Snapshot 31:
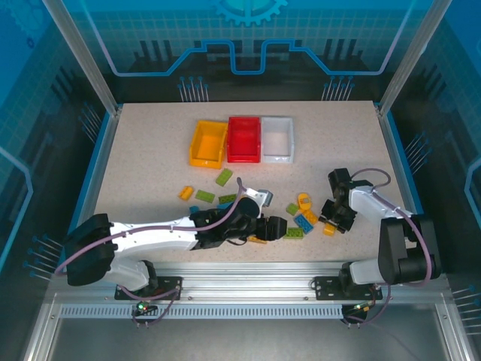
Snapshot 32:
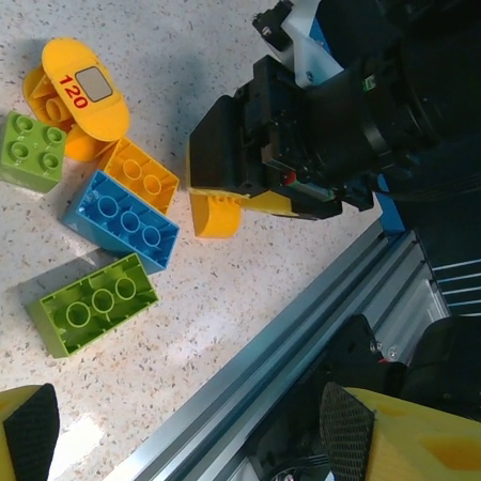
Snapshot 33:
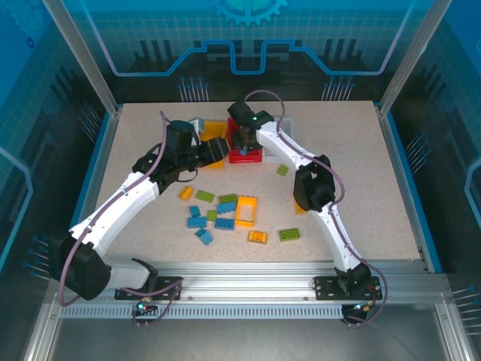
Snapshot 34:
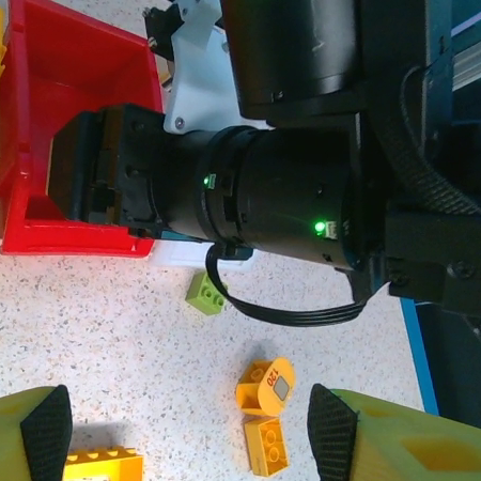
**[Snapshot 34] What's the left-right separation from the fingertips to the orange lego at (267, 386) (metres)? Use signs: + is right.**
+0.075

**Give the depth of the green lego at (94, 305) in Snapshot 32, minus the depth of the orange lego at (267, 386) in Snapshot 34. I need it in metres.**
-0.186

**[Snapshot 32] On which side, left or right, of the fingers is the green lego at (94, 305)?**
left

